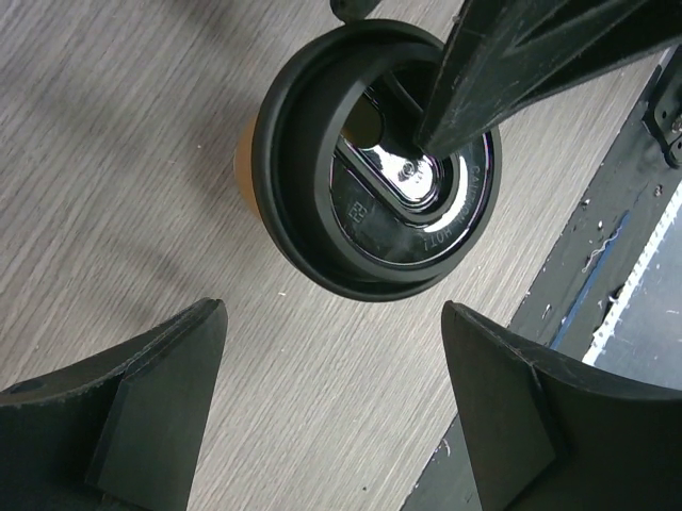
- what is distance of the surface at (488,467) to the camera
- around 104mm
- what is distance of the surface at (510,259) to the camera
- around 306mm
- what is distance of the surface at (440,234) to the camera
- around 137mm
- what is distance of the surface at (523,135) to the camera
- around 288mm
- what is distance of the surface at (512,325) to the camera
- around 322mm
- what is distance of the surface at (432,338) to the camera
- around 286mm
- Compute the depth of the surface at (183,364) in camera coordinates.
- around 108mm
